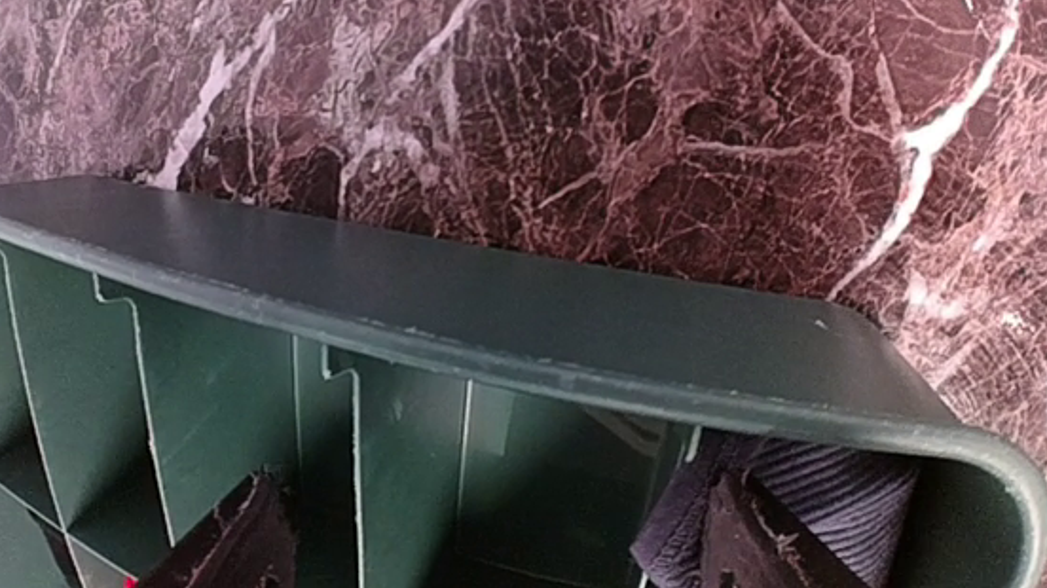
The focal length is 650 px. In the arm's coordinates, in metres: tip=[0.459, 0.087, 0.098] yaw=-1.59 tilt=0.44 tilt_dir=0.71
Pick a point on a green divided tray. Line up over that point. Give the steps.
Green divided tray: pixel (478, 416)
Spot straight below the gripper: (588, 364)
Error right in the image: about -0.031 m
Error up in the image: about -0.019 m
Image right, in the arm's axes = (cos(yaw), sin(yaw)) = (cos(-1.59), sin(-1.59)) = (-0.019, -1.000)
Image up, in the arm's axes = (-sin(yaw), cos(yaw)) = (1.000, -0.019)
Move = error right * image right + error up * image up = -0.031 * (-0.019, -1.000) + (-0.019) * (1.000, -0.019) = (-0.018, 0.031) m
New position = tip + move = (0.459, 0.087) + (-0.018, 0.031) = (0.441, 0.118) m
Length of the move = sqrt((-0.018)^2 + 0.031^2) = 0.036 m
Lined up before the move (within 0.02 m)? 0.036 >= 0.02, so no
